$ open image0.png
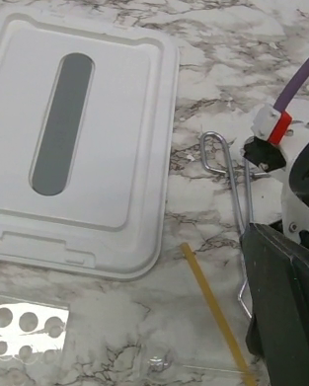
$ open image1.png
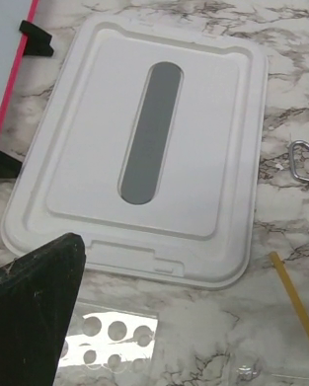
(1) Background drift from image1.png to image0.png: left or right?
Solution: left
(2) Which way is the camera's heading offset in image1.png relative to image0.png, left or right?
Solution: left
